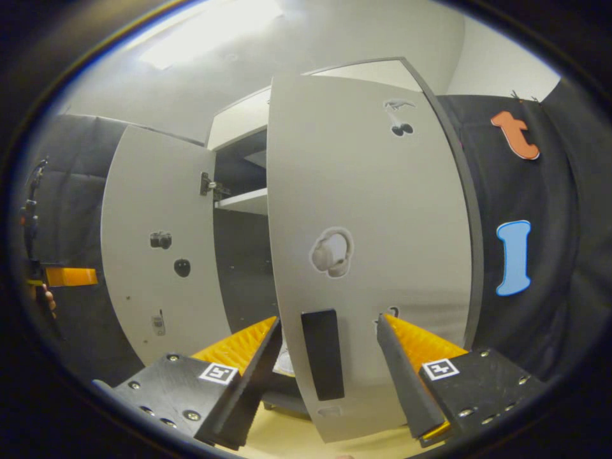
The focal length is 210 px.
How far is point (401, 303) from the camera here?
0.589 ft

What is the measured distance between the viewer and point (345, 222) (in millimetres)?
180

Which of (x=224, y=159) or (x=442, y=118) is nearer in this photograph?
(x=442, y=118)

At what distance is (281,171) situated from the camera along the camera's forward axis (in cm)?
17.4

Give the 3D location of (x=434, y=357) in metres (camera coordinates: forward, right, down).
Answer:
(0.070, 0.065, 0.076)

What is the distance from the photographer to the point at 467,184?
0.207m

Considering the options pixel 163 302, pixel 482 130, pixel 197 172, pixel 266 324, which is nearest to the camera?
pixel 266 324

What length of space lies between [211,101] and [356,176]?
99.7 centimetres

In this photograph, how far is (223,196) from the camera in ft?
1.637

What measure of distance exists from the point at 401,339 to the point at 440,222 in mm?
160

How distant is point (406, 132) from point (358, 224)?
0.152m

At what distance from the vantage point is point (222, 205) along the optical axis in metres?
0.474

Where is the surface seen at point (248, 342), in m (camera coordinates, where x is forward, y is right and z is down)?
(0.106, -0.038, 0.079)

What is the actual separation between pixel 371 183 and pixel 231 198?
36.9cm

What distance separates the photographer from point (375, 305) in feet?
0.577

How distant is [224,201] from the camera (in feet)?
1.554

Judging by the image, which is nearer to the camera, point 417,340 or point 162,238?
point 417,340

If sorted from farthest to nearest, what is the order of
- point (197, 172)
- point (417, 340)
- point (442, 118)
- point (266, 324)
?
point (197, 172)
point (442, 118)
point (266, 324)
point (417, 340)

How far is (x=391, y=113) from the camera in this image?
0.675 feet

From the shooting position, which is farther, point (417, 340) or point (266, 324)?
point (266, 324)

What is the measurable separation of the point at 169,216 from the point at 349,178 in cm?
35.9

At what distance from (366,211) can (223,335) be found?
1.486ft

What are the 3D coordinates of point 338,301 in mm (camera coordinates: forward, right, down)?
(170, 28, 73)
